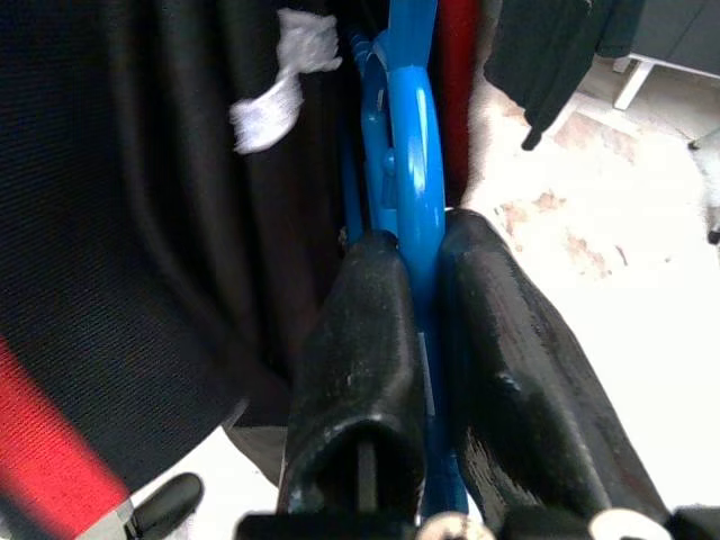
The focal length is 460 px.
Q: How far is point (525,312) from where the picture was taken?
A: Estimated at 61 millimetres.
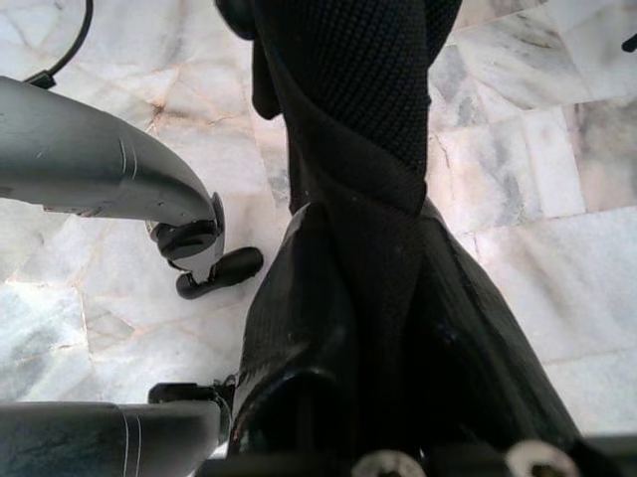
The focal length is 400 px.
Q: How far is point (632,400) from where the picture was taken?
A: Estimated at 842 millimetres.
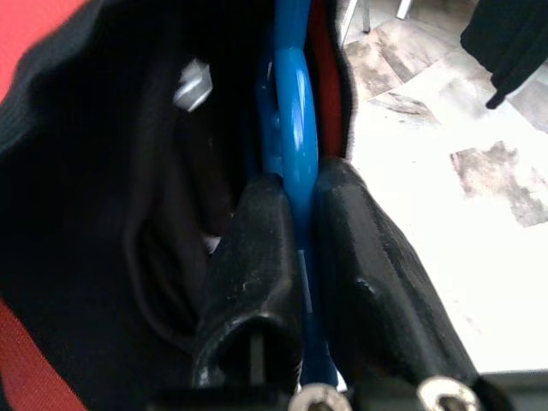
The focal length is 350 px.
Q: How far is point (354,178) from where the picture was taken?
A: Estimated at 83 millimetres.
